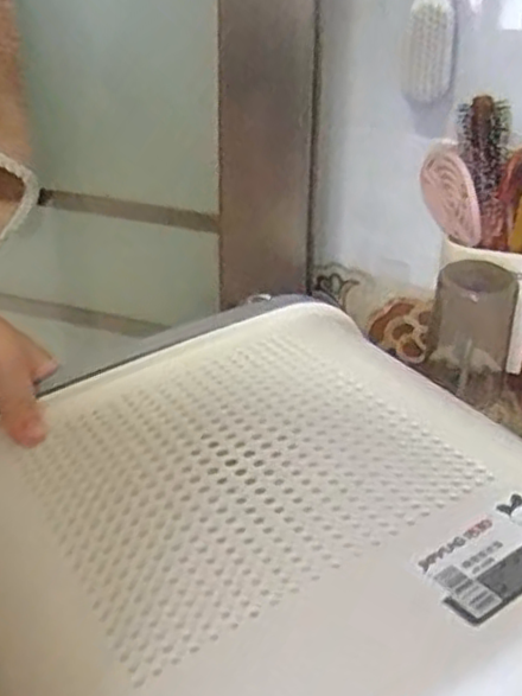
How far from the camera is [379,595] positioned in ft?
1.16

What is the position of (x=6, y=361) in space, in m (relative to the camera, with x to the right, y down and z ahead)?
(-0.154, 0.007, 0.506)

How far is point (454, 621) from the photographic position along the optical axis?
1.109 ft

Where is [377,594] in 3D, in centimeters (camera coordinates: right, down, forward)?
(5.1, 10.5, 35.5)

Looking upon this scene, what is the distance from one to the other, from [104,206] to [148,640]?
41.0 centimetres

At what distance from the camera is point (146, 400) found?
20.58 inches

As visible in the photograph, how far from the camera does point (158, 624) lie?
36.4cm

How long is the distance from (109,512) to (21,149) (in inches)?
12.74

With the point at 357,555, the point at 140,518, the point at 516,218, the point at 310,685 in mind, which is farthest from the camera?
the point at 516,218

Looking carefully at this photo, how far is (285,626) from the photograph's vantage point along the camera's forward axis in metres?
0.35

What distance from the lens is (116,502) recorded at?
44.2 cm

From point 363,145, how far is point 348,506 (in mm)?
358

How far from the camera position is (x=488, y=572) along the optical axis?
35.6 centimetres

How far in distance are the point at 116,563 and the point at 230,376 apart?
165 millimetres

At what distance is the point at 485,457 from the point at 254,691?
0.573 ft

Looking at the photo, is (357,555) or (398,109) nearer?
(357,555)

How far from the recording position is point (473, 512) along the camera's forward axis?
390 mm

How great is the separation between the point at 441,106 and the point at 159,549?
0.39m

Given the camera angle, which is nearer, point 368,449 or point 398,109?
point 368,449

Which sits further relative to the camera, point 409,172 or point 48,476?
point 409,172

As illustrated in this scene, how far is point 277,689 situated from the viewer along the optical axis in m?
0.33

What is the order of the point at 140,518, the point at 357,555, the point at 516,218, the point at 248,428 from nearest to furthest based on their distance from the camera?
the point at 357,555 → the point at 140,518 → the point at 248,428 → the point at 516,218

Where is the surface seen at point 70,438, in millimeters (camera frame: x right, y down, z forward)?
(-113, 53, 501)
